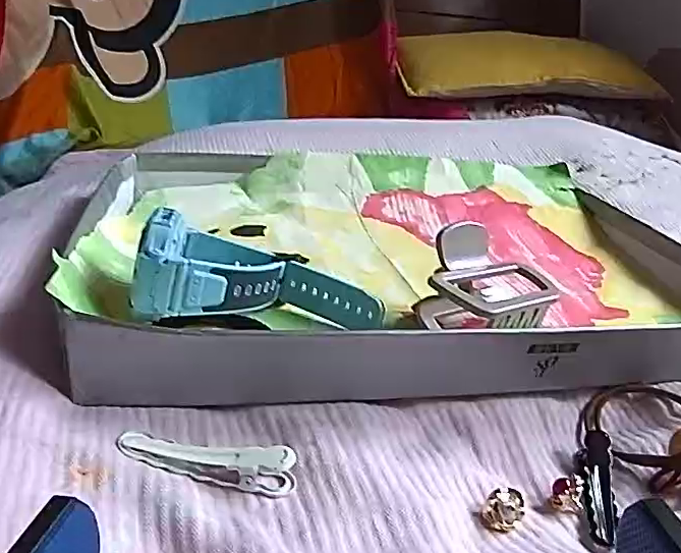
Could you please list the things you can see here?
I can see a shallow box, painted paper, a blue watch, a metallic frame-like object, a pale clip, small gold-coloured trinkets, a brown cord, a yellow pillow and a colourful cloth.
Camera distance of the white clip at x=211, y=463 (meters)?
0.19
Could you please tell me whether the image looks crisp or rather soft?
Rather soft and slightly grainy.
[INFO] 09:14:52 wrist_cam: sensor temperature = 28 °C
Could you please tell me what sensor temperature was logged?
28 °C
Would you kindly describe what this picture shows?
A shallow grey box lined with colourful painted paper sits on a pale pink bed cover, holding a blue watch and a metallic frame-like object, with a few small accessories lying in front of it.
